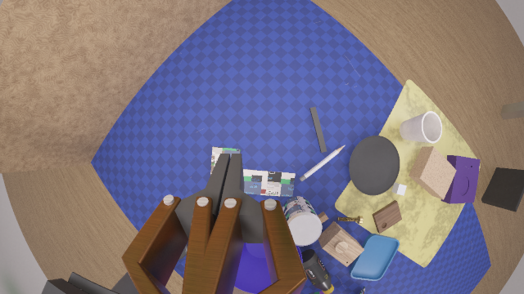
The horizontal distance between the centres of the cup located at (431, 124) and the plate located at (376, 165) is 13.2cm.
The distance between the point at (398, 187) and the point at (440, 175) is 12.7cm.
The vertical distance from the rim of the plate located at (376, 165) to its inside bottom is 0.8cm.
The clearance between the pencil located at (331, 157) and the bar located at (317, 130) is 1.0cm.
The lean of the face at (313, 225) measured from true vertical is 90 degrees.
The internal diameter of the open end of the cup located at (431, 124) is 6.0cm.
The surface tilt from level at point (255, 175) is 8 degrees.
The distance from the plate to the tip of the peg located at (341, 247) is 1.1cm.
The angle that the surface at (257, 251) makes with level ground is 1 degree.
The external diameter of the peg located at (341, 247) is 2.8cm.
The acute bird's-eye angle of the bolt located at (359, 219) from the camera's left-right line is 7 degrees.
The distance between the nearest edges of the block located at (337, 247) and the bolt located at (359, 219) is 0.6cm.
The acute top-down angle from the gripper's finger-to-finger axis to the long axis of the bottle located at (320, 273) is 58 degrees.
